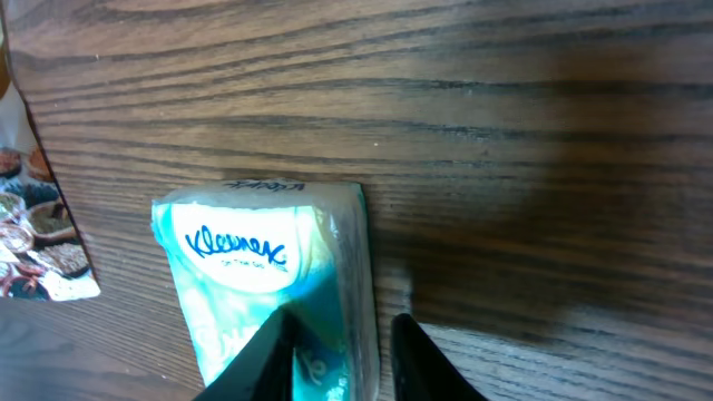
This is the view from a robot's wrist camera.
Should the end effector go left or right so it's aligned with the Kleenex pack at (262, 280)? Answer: left
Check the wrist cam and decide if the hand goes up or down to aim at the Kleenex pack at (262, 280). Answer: up
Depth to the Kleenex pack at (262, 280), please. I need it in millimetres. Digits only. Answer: 90
